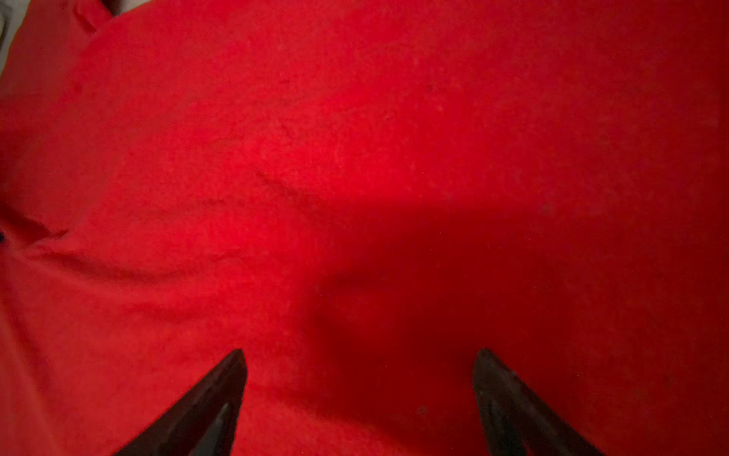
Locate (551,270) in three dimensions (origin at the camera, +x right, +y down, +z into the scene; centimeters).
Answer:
(7.3, 1.6, 9.8)

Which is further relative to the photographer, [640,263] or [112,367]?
[112,367]

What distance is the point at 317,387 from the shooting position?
0.389 ft

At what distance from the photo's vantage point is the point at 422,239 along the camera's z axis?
11.4cm

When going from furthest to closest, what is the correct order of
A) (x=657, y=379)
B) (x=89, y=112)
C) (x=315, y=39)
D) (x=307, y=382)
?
1. (x=89, y=112)
2. (x=315, y=39)
3. (x=307, y=382)
4. (x=657, y=379)

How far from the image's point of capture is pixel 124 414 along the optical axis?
0.492 feet

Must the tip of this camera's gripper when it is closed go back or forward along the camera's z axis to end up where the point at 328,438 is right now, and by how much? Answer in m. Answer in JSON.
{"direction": "forward", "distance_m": 0.018}

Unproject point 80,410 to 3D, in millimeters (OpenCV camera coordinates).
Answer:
(-177, 109, 161)

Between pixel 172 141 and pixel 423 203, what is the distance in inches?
6.83

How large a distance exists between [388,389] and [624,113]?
13.7 centimetres

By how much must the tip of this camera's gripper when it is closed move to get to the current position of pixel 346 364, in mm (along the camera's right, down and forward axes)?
(-5, 9, 23)

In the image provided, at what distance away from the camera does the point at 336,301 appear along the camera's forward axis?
121mm

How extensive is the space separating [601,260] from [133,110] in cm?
30.1

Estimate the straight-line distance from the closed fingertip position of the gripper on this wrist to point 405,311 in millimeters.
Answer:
32

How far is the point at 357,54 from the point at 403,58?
2.5cm

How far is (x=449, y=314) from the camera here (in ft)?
0.35

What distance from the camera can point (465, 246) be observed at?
0.355ft

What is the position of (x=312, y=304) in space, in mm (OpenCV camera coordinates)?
(-23, 35, 123)

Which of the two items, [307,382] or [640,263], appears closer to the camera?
[640,263]

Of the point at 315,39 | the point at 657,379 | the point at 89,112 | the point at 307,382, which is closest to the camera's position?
the point at 657,379

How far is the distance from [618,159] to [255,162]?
164 millimetres

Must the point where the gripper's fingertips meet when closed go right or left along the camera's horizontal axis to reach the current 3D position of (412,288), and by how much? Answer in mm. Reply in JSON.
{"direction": "right", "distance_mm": 24}

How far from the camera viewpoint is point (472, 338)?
0.345ft

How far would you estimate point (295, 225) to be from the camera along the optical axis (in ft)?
0.42

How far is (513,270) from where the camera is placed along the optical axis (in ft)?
0.34

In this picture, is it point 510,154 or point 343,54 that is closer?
point 510,154

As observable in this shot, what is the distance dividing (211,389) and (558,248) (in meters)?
0.13
